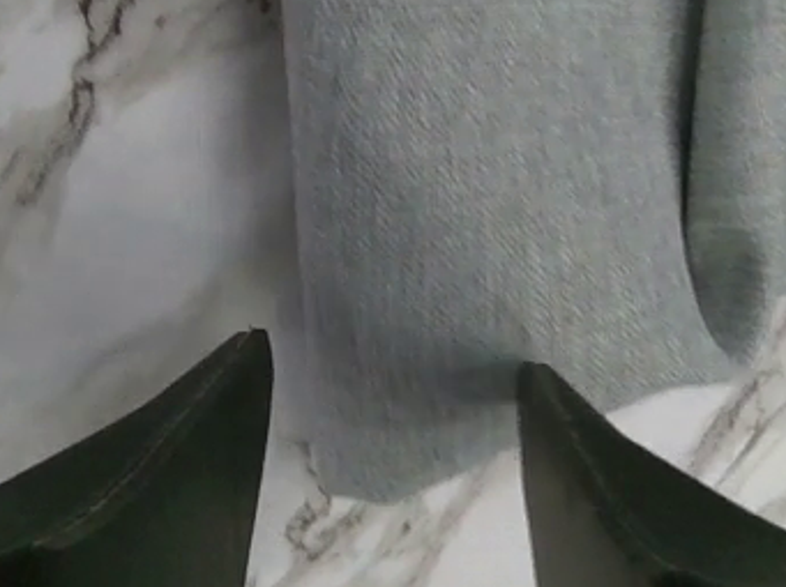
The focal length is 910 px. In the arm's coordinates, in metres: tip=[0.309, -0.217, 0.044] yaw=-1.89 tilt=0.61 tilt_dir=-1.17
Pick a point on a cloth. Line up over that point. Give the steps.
Cloth: pixel (694, 10)
Going straight down, the gripper lands at: (357, 344)
Offset right in the picture ~ 0.081 m
Offset up in the picture ~ 0.048 m
Picture right, in the arm's axes = (cos(yaw), sin(yaw)) = (cos(-1.89), sin(-1.89)) = (-0.314, -0.949)
Picture up, in the arm's axes = (-sin(yaw), cos(yaw)) = (0.949, -0.314)
Move = offset right * picture right + offset up * picture up = 0.081 * (-0.314, -0.949) + 0.048 * (0.949, -0.314) = (0.020, -0.092) m
Target = tip + move = (0.309, -0.217) + (0.020, -0.092) = (0.329, -0.309) m
Length of the move = sqrt(0.020**2 + (-0.092)**2) = 0.094 m
Lined up before the move (within 0.02 m)? 0.094 >= 0.02, so no
